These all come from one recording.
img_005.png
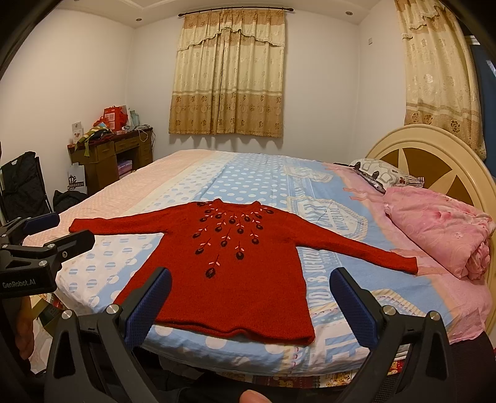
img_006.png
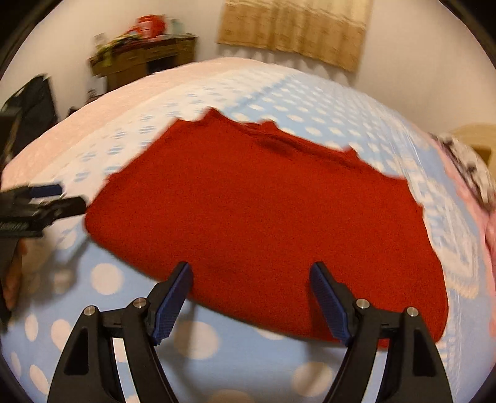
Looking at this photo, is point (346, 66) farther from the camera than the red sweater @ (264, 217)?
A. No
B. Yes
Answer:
B. Yes
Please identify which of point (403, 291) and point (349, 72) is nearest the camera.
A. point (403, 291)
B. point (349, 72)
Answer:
A. point (403, 291)
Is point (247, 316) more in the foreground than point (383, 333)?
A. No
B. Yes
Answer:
A. No
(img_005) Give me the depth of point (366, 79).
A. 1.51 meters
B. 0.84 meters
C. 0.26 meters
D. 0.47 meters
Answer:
A. 1.51 meters
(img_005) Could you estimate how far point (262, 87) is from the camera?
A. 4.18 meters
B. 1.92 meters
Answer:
B. 1.92 meters
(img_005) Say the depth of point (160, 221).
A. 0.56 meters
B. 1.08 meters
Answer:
A. 0.56 meters
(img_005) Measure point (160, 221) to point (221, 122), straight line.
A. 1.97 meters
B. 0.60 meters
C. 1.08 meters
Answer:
A. 1.97 meters
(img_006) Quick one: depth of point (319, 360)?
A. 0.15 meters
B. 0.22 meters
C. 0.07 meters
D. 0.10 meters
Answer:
D. 0.10 meters
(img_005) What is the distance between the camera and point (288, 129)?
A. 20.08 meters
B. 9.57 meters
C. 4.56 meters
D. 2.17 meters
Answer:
D. 2.17 meters
